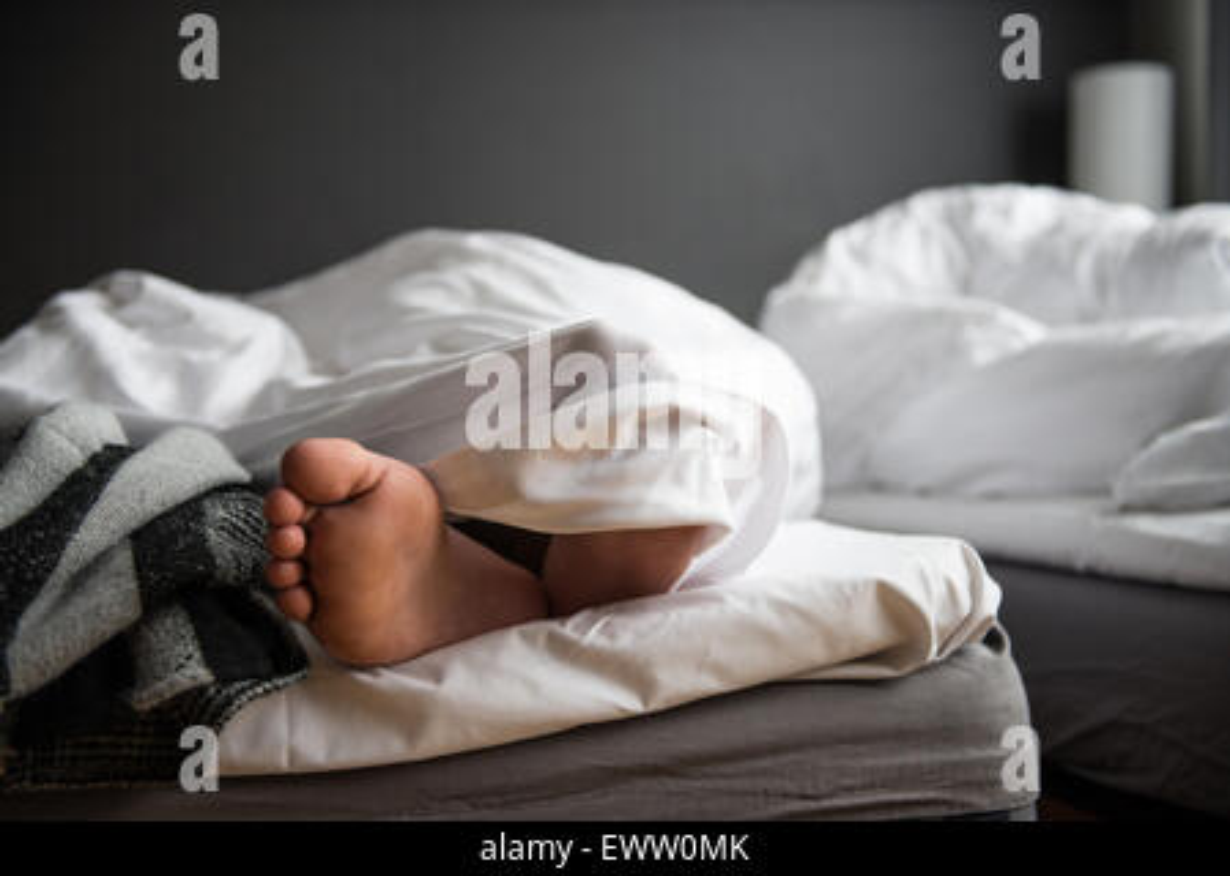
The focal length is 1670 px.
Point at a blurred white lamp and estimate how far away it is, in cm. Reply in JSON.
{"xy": [1124, 132], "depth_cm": 219.0}
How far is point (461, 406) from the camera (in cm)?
105.7
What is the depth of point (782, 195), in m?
2.157
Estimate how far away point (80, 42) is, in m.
1.773
